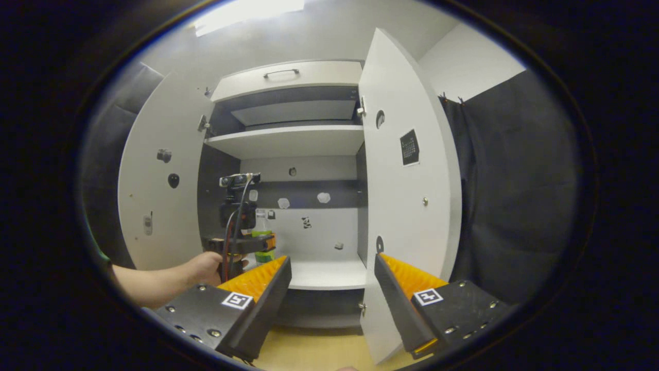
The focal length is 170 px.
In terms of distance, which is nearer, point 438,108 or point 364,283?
point 438,108

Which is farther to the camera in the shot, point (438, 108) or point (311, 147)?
point (311, 147)

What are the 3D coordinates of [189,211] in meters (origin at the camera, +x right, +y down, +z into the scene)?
(-0.369, 0.066, 0.311)

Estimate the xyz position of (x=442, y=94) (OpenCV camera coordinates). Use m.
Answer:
(0.814, -0.781, 0.792)

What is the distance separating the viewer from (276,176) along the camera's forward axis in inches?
24.48

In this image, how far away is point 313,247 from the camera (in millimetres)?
608

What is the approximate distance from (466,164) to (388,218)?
2.936 ft

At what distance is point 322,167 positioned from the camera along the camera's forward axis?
62.7cm

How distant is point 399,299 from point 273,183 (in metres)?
0.617

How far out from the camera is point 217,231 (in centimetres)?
44.8

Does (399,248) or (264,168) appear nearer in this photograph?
(399,248)

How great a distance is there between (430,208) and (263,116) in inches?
26.00

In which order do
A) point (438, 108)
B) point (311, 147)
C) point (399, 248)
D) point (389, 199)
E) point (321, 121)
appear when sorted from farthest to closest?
point (321, 121), point (311, 147), point (389, 199), point (399, 248), point (438, 108)

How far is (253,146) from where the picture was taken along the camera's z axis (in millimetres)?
473

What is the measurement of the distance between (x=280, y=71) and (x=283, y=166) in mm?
406

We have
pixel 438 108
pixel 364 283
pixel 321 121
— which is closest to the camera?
pixel 438 108

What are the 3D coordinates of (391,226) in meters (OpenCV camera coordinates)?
(0.092, 0.064, 0.231)

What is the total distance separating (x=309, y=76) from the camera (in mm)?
385

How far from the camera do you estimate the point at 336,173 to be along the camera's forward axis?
0.627m

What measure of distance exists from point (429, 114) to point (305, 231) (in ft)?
1.936

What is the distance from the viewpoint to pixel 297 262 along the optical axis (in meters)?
0.546

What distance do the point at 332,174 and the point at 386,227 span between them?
40.8cm

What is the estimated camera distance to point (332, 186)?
62.3 cm
